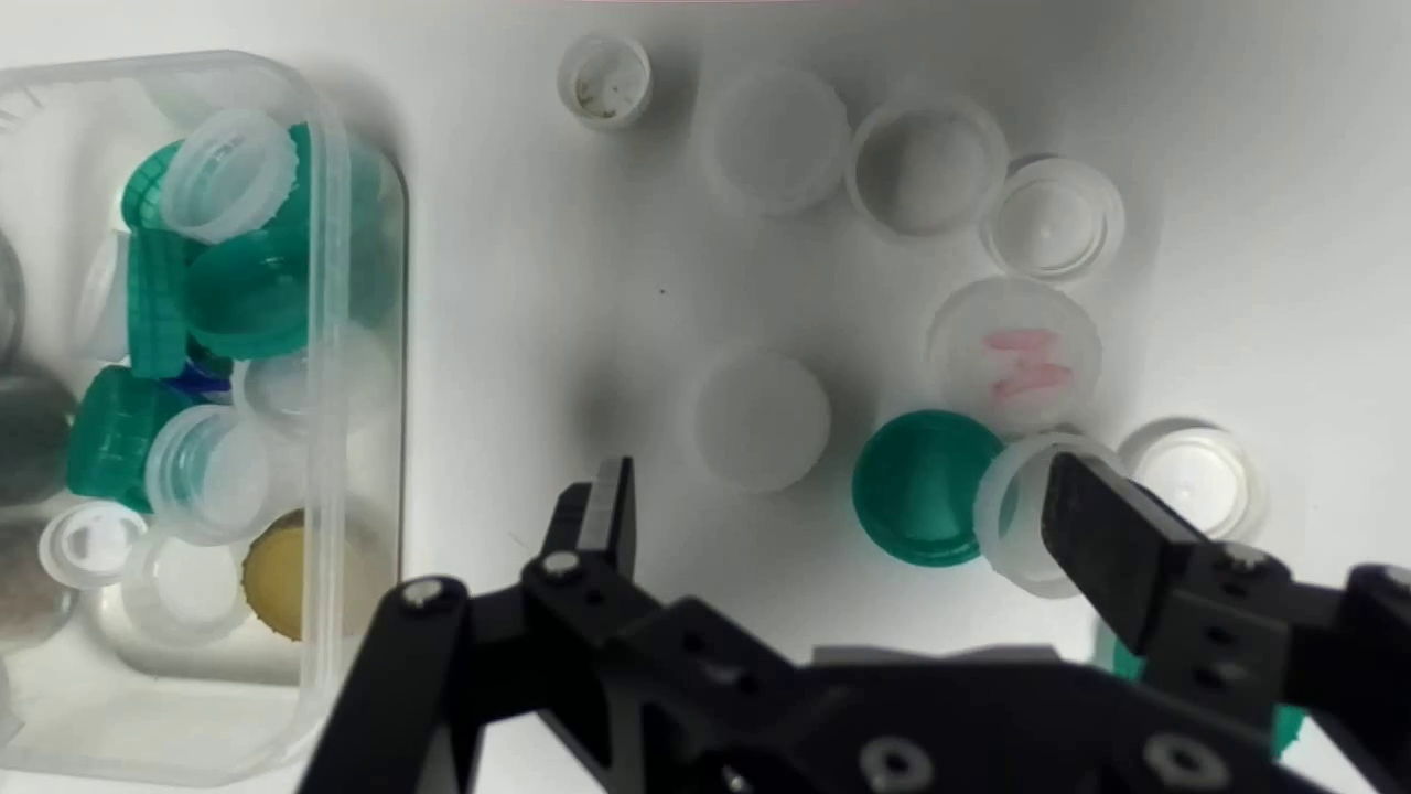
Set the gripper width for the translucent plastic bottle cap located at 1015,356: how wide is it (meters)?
0.043 meters

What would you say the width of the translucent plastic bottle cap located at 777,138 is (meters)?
0.039 meters

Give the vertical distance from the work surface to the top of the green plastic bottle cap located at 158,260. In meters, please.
0.045 meters

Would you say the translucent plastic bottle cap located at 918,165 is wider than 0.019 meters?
yes

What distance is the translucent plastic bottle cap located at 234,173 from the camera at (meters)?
0.213 meters

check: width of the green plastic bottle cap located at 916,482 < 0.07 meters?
yes

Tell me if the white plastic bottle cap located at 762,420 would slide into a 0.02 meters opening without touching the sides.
no

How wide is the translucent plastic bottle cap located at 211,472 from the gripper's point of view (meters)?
0.038 meters

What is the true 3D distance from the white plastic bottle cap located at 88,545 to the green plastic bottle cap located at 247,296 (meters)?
0.108 meters

